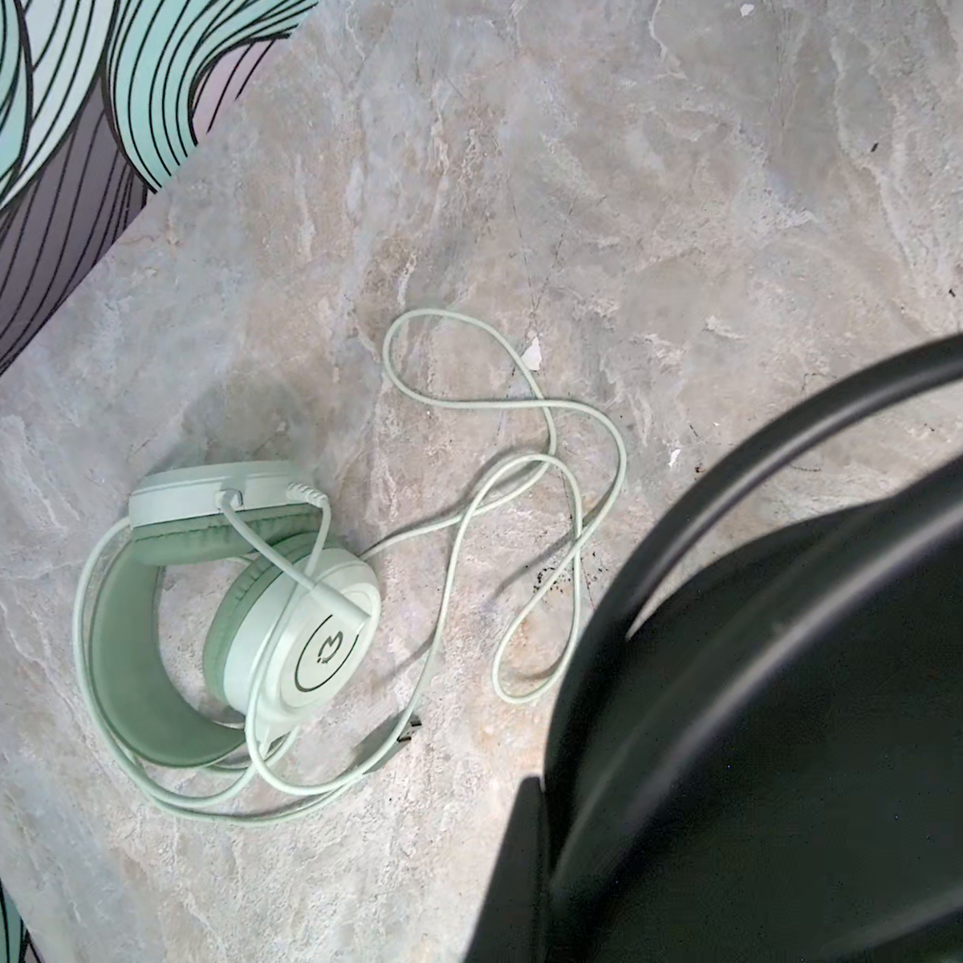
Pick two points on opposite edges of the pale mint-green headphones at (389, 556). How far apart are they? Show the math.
Real size ≈ 38.2 cm
Endpoints: (103, 738), (608, 418)
Apparent size = √((608 - 103)² + (738 - 418)²) = 598 px
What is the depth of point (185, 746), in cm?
35.9
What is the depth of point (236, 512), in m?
0.30
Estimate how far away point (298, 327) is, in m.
0.40
